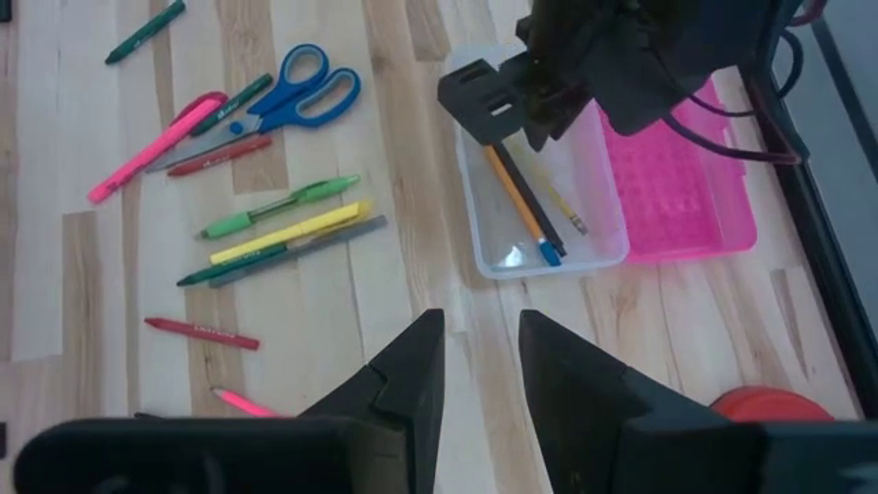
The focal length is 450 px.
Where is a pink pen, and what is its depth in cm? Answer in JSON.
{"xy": [190, 118], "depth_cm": 37.7}
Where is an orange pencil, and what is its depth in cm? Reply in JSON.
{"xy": [546, 249], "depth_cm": 39.2}
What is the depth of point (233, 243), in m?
0.367
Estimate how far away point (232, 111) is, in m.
0.391
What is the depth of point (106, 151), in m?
0.370
